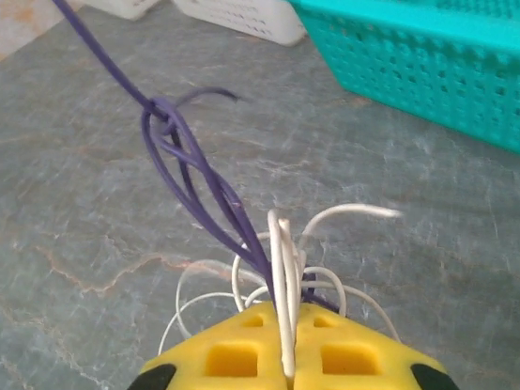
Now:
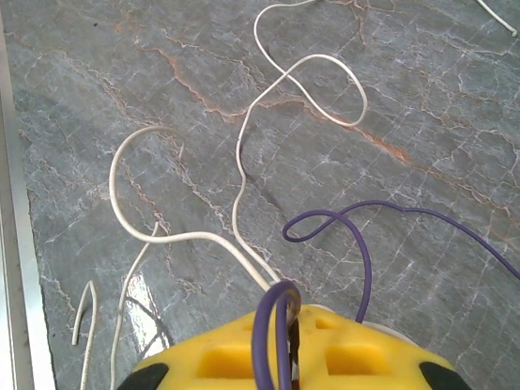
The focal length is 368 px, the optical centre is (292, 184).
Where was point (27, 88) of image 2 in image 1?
out of view
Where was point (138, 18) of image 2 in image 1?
[14, 222]
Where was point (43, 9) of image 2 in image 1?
out of view
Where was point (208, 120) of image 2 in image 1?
[86, 301]
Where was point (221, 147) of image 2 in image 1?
[99, 322]
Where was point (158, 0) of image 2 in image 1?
[29, 200]
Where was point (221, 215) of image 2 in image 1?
[106, 388]
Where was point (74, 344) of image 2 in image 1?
out of view
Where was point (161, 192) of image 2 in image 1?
[53, 385]
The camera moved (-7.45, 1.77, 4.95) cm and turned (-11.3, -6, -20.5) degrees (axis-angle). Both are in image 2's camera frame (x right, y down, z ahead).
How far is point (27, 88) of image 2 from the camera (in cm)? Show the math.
In image 1: out of view, so can't triangulate
Depth ≈ 26.0 cm
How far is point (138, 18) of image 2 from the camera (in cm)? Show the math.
In image 1: (14, 222)
Lens distortion: small
Without the rotation = (14, 222) rotated by (11.3, 6, 20.5) degrees = (80, 62)
Parallax in x = 80 − 138 = -58 px
Pixels from centre = 80 − 292 = -212 px
Depth = (focal length × move right − pixels from centre × move ahead) / parallax = (368 × (-7.45) − (-212) × 4.95) / (-58) = (-2741.6 − (-1049.4)) / (-58) = -1692.2 / (-58) = 29.2 cm
